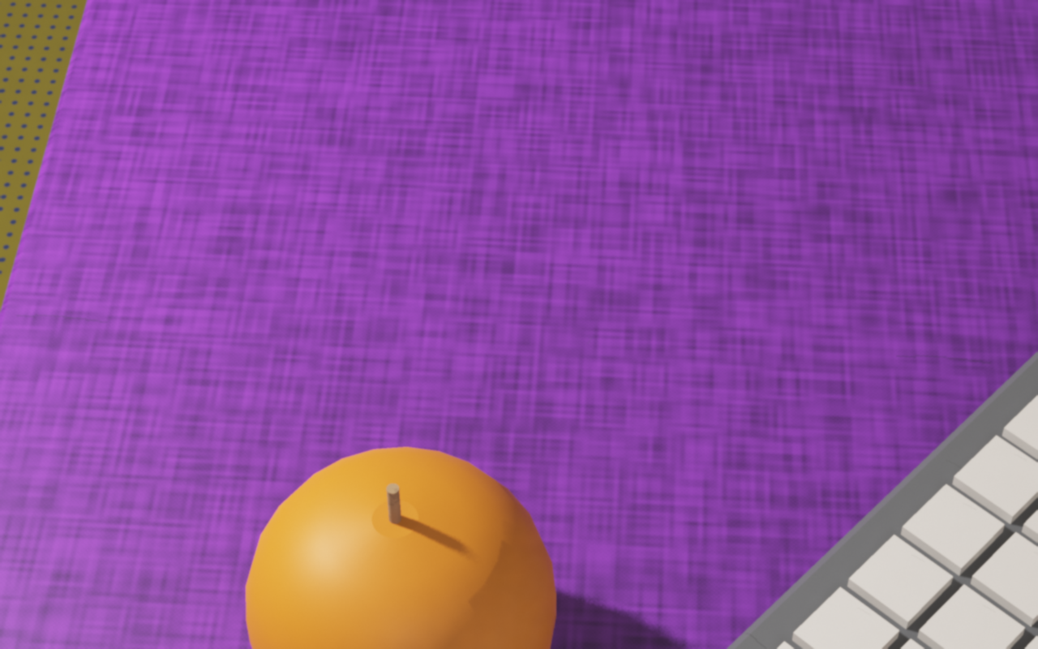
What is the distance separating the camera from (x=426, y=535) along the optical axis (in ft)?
1.468

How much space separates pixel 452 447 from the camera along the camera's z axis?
1.757 ft

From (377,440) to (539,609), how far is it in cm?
9.3

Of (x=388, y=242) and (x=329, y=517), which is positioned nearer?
(x=329, y=517)

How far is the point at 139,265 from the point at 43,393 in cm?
4.5

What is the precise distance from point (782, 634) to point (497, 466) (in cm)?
8.4

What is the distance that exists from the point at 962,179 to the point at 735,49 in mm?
75

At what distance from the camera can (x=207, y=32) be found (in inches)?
24.79

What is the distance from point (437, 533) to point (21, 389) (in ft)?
0.479

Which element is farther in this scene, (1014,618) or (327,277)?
(327,277)

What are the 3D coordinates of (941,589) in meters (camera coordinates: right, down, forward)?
(0.092, 0.057, 0.490)

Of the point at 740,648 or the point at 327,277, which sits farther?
the point at 327,277

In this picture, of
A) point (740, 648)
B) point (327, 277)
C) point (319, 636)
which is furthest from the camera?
point (327, 277)

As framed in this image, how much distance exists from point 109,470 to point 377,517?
0.350 ft

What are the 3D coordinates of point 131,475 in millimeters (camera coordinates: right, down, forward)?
(-91, 35, 531)

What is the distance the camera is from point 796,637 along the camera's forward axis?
482 millimetres

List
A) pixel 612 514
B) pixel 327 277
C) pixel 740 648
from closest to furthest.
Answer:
pixel 740 648 < pixel 612 514 < pixel 327 277

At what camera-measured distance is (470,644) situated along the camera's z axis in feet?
1.457

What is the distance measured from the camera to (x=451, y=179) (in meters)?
0.593

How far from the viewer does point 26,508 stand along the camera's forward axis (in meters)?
0.525

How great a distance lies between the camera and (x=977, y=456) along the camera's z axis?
0.512 m

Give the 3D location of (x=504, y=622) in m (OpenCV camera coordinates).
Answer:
(-0.003, 0.059, 0.449)

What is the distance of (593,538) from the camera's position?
0.519 m
